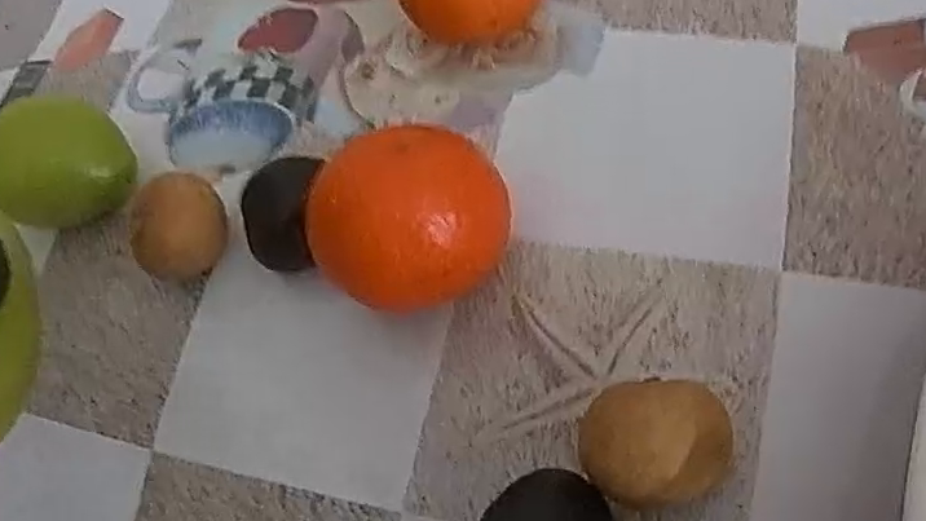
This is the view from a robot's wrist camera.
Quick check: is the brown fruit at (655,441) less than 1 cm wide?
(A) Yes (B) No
(B) No
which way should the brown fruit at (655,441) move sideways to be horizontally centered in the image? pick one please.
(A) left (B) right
(A) left
